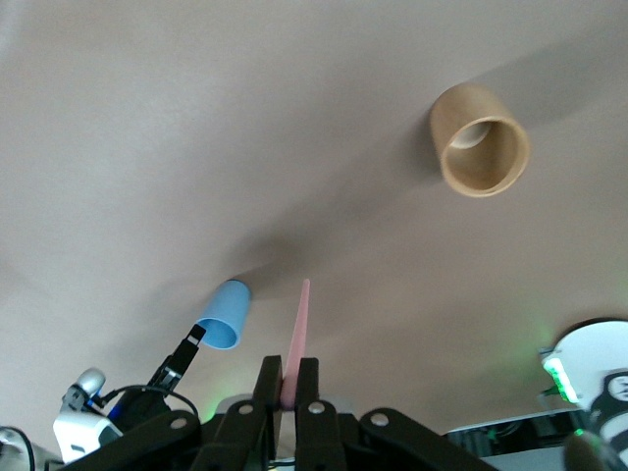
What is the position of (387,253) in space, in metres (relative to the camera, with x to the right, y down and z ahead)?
(0.111, 0.026, 0.599)

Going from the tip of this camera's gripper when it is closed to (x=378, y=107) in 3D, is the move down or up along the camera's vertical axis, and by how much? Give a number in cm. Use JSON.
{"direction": "up", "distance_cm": 22.0}

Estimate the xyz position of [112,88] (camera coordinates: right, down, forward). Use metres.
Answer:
(-0.272, -0.198, 0.503)

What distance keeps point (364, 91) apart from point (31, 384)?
46.82 inches

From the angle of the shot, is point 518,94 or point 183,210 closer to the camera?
point 518,94

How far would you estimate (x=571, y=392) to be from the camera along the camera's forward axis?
604 mm

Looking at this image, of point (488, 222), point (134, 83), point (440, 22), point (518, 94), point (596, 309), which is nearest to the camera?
point (440, 22)

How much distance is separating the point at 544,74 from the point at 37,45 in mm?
618

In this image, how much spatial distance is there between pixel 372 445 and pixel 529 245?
21.22 inches

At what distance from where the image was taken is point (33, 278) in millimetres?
767

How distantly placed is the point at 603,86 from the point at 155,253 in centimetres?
68.6

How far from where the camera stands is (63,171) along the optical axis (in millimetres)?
595

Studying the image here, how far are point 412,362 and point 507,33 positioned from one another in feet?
1.904

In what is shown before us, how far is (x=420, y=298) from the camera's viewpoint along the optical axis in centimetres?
64.5

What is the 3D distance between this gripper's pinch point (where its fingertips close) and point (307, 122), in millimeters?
390

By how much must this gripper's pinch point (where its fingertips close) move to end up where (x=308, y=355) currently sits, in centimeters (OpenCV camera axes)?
(-0.5, 18.5, 62.0)

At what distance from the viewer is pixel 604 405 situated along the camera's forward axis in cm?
53.9

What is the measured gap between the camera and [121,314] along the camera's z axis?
0.795m

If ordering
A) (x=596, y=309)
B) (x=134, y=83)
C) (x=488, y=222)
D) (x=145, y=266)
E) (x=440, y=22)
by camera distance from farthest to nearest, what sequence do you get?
(x=145, y=266), (x=596, y=309), (x=488, y=222), (x=134, y=83), (x=440, y=22)

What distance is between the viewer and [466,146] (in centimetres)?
46.4

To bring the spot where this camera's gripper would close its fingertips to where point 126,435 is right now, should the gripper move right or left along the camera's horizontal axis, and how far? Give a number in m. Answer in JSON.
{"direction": "left", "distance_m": 0.042}

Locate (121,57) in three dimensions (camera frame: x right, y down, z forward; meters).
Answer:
(-0.247, -0.228, 0.477)

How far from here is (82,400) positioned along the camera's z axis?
46.4cm

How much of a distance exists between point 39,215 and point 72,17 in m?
0.359

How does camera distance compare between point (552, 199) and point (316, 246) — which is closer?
point (552, 199)

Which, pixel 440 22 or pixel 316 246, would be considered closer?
pixel 440 22

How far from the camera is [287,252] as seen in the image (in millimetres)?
627
